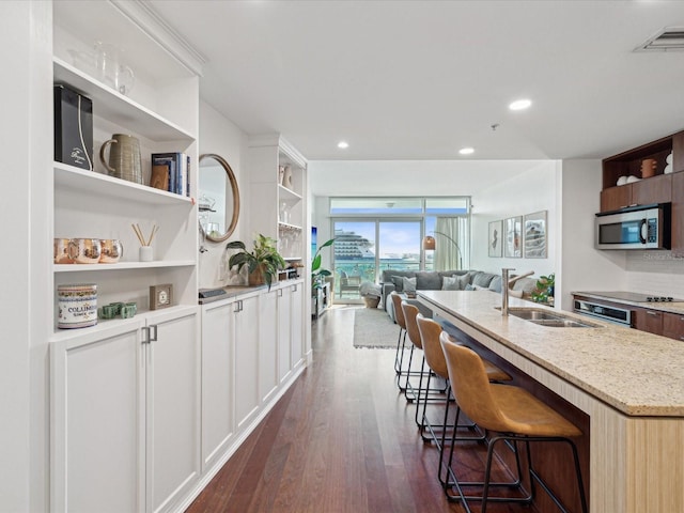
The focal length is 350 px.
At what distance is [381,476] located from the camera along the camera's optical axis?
2.03 metres

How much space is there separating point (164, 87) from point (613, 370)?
2.49 m

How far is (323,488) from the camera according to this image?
1.92 m

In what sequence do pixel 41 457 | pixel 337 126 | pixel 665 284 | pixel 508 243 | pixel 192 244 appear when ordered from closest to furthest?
pixel 41 457, pixel 192 244, pixel 337 126, pixel 665 284, pixel 508 243

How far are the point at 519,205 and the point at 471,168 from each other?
1123mm

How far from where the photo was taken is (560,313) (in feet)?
7.84

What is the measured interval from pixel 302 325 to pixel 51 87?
3.21m

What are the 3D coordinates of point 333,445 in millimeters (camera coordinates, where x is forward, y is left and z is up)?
(2352, 54, -1272)

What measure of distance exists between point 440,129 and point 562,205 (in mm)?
2121

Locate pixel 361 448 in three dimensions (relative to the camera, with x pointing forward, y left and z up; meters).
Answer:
(2.32, -0.13, -1.28)

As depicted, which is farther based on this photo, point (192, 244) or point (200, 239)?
point (200, 239)

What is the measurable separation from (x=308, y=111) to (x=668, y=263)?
3.98m

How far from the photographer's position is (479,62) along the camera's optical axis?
203 centimetres

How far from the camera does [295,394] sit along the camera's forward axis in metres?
3.20

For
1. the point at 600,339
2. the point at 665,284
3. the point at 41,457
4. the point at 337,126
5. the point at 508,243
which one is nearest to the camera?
the point at 41,457

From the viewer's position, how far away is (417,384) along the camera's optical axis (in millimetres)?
3508

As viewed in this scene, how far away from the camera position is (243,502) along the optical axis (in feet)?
5.94

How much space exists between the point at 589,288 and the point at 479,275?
2.76 m

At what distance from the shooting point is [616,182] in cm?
415

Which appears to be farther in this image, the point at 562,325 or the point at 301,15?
the point at 562,325

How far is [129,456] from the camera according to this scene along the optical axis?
57.0 inches

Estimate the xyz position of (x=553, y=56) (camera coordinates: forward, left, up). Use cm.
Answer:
(196, -119, 113)

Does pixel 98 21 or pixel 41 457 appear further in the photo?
pixel 98 21
